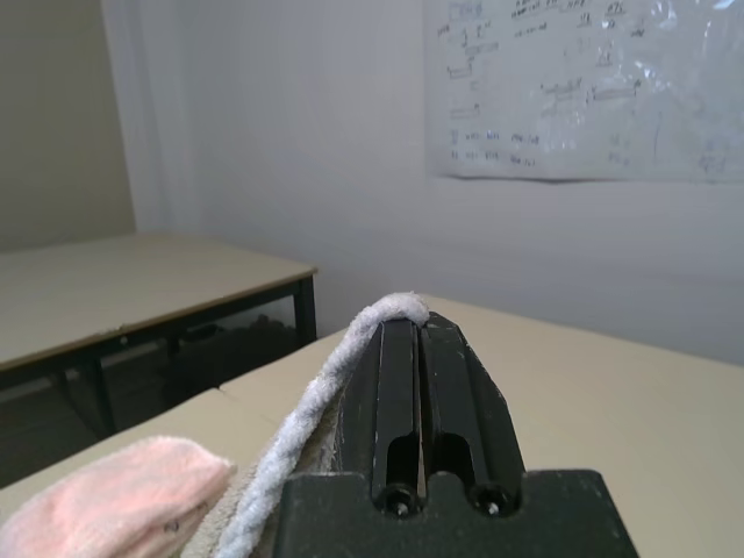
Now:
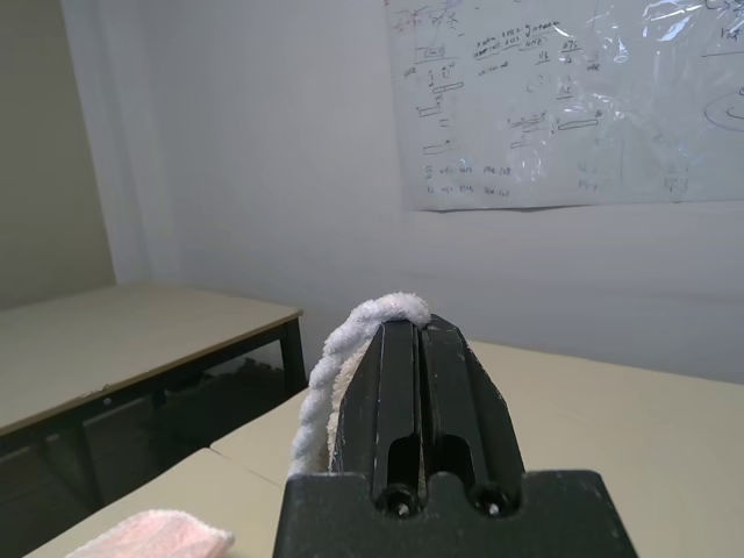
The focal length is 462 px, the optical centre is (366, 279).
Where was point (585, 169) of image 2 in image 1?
[617, 142]
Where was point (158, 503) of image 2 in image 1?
[167, 431]
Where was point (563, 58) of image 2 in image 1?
[606, 22]
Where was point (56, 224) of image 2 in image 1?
[81, 169]
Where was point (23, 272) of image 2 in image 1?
[48, 214]
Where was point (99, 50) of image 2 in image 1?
out of view
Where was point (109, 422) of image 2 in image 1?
[125, 365]
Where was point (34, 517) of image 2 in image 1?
[53, 446]
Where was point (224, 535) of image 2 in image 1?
[228, 463]
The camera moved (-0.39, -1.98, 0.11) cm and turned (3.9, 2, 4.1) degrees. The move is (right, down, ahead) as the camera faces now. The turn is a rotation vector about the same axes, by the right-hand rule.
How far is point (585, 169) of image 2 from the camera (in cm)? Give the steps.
In image 1: (617, 142)
Lens distortion: small
Without the rotation = (617, 142) rotated by (-3.9, -2, -4.1) degrees = (583, 161)
Shift in y = 161 − 169 = -8 px, too small to triangulate
Depth by eye ≈ 111.3 cm
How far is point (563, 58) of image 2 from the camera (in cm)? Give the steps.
In image 1: (606, 22)
Lens distortion: small
Without the rotation = (606, 22) rotated by (-3.9, -2, -4.1) degrees = (561, 51)
Shift in y = 51 − 58 = -7 px, too small to triangulate
Depth by eye ≈ 107.4 cm
